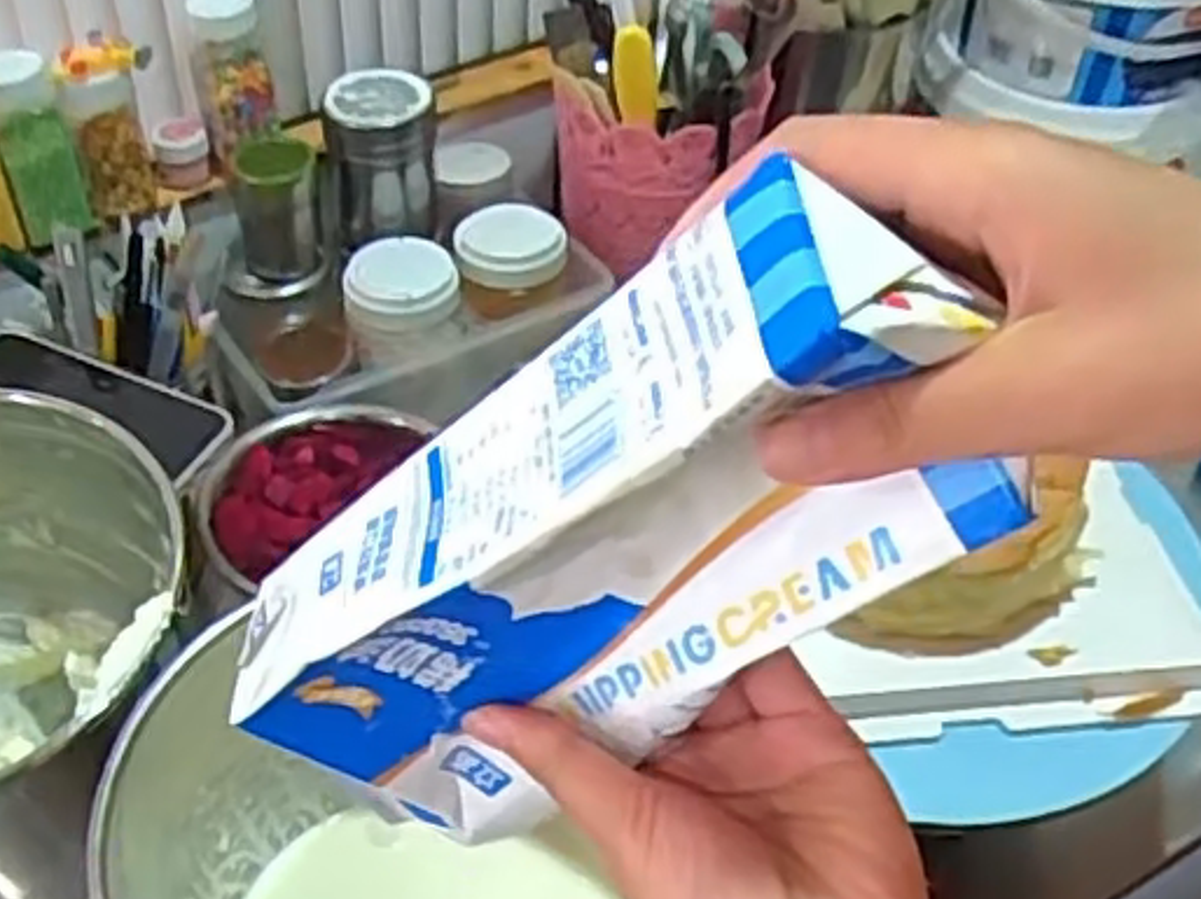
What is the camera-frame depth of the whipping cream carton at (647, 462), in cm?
34.2
